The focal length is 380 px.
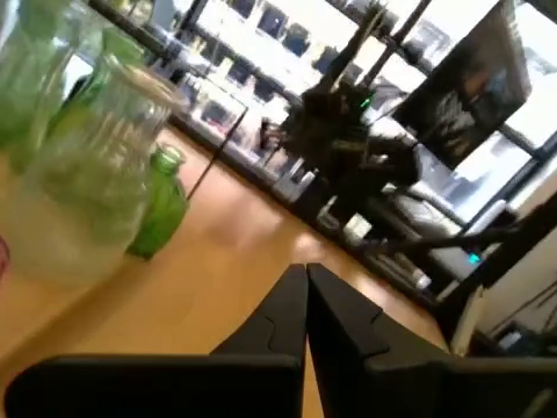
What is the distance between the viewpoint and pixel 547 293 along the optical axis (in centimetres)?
343.1

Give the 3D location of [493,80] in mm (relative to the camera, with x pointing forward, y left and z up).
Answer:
(1213, -687, 410)

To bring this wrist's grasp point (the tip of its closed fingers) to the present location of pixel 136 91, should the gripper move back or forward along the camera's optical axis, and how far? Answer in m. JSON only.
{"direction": "forward", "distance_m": 0.091}

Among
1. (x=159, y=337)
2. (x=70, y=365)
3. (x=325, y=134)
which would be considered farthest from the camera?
(x=325, y=134)

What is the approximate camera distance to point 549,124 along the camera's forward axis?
365.1 centimetres

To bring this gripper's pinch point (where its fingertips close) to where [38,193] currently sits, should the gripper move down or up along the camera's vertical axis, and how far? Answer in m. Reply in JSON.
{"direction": "up", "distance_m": 0.029}

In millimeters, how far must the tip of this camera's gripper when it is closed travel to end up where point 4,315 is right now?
189

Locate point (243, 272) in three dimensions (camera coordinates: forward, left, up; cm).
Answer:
(45.2, 4.3, -7.6)

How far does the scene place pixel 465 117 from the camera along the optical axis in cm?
128.3

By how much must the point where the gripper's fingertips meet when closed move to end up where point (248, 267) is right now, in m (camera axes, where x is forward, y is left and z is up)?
(0.361, 0.044, -0.053)

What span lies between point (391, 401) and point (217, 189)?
0.571 meters

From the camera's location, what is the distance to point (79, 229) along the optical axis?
0.703ft

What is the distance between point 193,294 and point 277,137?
1.133 ft

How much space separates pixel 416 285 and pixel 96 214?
0.758 meters

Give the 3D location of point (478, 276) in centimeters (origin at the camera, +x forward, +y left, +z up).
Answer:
(75.5, -39.9, -13.6)

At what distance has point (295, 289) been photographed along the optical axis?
84 millimetres

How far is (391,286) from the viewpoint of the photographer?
77.8 cm

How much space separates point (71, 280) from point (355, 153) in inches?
18.82

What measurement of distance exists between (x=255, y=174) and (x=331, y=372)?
694 millimetres

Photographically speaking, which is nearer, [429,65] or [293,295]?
[293,295]

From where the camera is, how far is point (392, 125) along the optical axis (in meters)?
1.168

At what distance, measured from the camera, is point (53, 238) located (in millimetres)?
212

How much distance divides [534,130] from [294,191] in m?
3.876

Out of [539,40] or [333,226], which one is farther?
[539,40]

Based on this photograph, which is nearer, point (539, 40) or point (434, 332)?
point (434, 332)

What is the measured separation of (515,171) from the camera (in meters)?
3.758

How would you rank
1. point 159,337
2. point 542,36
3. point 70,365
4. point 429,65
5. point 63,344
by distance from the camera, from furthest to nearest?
point 542,36 > point 429,65 > point 159,337 > point 63,344 > point 70,365
